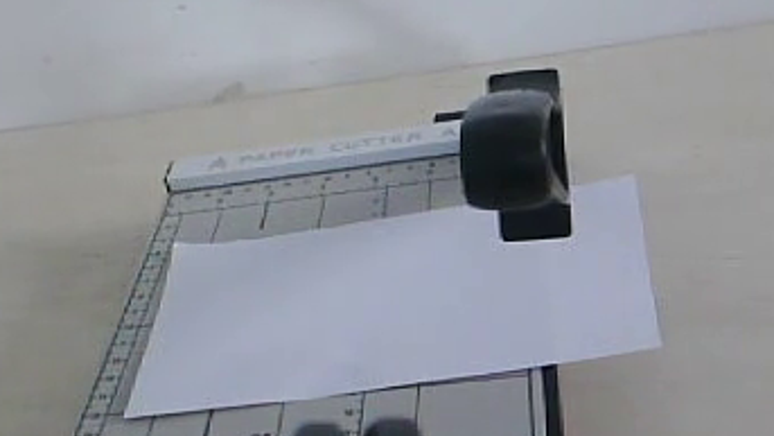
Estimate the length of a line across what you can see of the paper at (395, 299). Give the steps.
Actual size: about 20.5 cm
Edges: (150, 336), (645, 263)
Size in the image = sqrt((645 - 150)^2 + (336 - 263)^2) = 500 px
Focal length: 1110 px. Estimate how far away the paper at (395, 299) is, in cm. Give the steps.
Depth = focal length * actual size / size in the image = 1110 * 20.5 / 500 = 45.5 cm
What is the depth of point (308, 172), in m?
0.543
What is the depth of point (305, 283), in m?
0.473
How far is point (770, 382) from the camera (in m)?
0.420
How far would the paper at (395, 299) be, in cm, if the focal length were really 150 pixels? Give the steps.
Depth = focal length * actual size / size in the image = 150 * 20.5 / 500 = 6.2 cm
